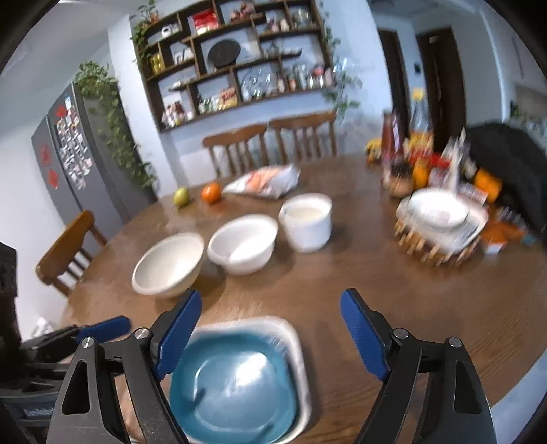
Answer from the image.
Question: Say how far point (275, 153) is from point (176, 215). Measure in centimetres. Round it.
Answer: 102 centimetres.

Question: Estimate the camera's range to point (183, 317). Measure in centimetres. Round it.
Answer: 9 centimetres.

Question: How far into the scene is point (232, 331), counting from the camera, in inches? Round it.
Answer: 8 inches.

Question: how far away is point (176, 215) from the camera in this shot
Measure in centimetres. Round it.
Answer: 60 centimetres.

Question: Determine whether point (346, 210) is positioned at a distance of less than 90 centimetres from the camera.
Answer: Yes.

